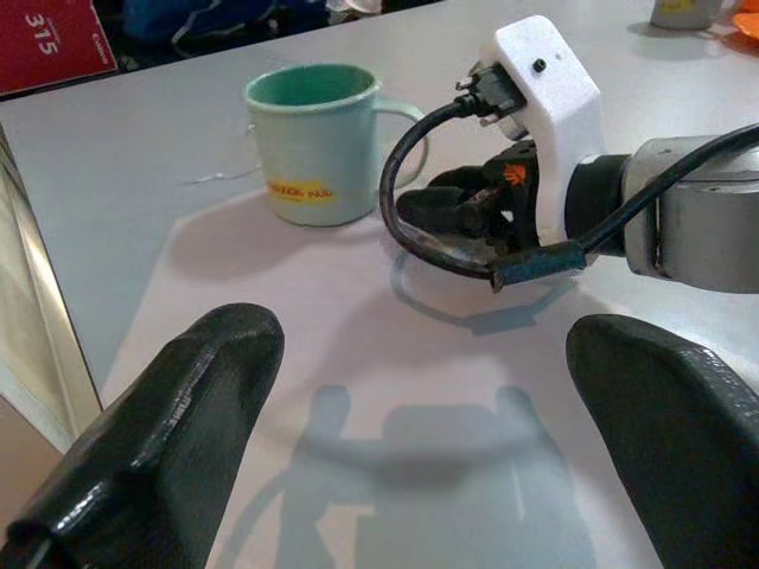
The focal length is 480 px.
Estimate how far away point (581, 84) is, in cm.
21.1
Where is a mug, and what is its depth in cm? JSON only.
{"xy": [312, 112], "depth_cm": 26.1}
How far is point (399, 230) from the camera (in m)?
0.21
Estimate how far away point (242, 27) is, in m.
0.73
